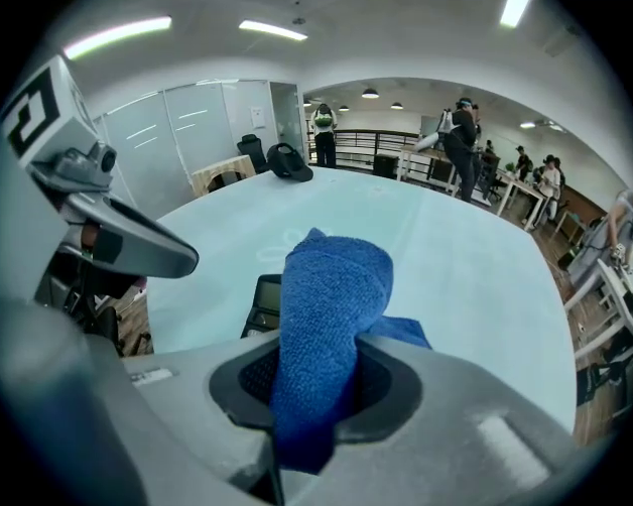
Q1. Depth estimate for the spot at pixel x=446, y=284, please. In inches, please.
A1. 6.7 inches

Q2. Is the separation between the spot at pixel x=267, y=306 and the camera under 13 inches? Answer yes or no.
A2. Yes

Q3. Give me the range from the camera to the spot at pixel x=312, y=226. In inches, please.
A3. 11.8 inches

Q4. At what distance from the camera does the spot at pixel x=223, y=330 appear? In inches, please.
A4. 6.0 inches

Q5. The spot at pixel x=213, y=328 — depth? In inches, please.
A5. 6.1 inches

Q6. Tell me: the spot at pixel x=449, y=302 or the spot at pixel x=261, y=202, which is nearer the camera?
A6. The spot at pixel x=449, y=302

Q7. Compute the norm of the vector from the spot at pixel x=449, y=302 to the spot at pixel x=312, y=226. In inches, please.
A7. 10.2 inches

